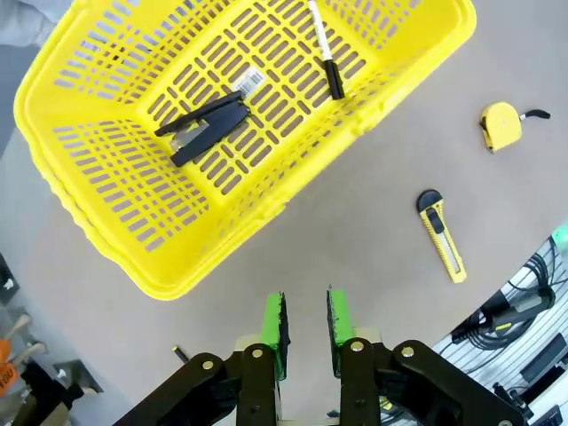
The surface at 203,211 has a depth from the camera of 0.375m.
From the viewpoint of this photo, the marker seen at 325,55 is 0.350m away.
The vector from the surface at 130,300 to the marker seen at 325,55 has a length of 0.463m.
distance from the surface at 74,213 to the basket seen at 168,266 is roughly 0.096m
The real-world distance between the surface at 75,59 and the surface at 541,228 is approximately 0.644m.
The picture puts the basket seen at 168,266 at a depth of 0.269m.
Straight-line distance, the surface at 203,211 to the surface at 73,198: 0.163m.
